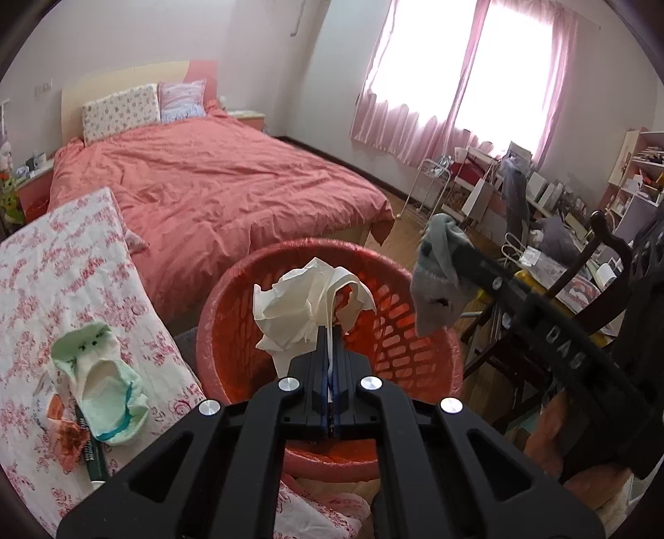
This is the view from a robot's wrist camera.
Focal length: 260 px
**Estimate, in the real 3D scene, the distance from the point at (294, 196) to the point at (308, 372). Roughly is fine.**
About 0.89 metres

**Distance of the point at (436, 340) from the lens? Roughly is fine.**
About 0.28 metres

**Where along the depth axis is the point at (225, 413), counting from the camera? Roughly is fine.**
About 0.06 metres

